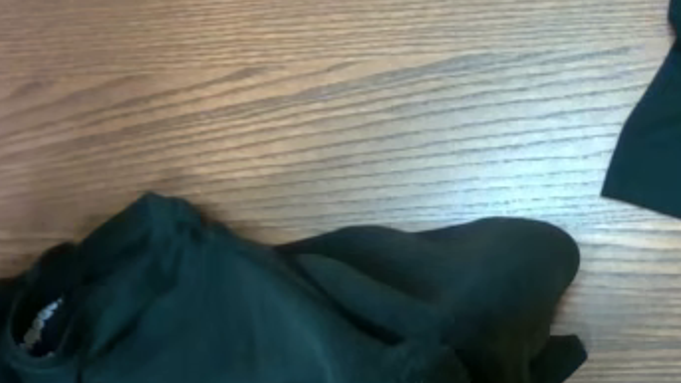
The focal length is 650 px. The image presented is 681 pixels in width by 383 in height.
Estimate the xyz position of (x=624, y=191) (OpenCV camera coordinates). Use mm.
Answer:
(183, 0, 393)

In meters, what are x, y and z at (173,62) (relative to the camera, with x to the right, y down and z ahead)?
(-0.123, -0.098, 0.515)

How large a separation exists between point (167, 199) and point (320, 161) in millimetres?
108

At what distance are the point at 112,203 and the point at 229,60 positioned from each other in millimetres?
139

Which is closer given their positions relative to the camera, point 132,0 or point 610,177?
point 610,177

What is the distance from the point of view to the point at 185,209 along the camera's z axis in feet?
1.525

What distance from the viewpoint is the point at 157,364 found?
0.435m

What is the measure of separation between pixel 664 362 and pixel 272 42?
0.350m

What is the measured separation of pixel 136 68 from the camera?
52.5cm

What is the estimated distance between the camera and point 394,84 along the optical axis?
1.492 feet

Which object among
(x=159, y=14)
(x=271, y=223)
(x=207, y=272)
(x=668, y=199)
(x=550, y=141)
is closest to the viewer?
(x=668, y=199)

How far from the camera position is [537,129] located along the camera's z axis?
16.47 inches

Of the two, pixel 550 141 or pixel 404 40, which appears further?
pixel 404 40

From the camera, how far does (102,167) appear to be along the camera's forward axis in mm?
525

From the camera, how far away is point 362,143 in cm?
45.8

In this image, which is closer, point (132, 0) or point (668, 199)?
point (668, 199)

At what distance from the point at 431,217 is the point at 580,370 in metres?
0.139

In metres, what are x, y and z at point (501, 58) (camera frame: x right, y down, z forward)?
(0.111, -0.091, 0.431)

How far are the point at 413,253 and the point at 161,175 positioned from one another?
0.207 m

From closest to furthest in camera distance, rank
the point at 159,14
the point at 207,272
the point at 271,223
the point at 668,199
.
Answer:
the point at 668,199, the point at 207,272, the point at 271,223, the point at 159,14

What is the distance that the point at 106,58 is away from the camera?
534mm

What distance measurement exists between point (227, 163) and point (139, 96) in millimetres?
92

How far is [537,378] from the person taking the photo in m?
0.384
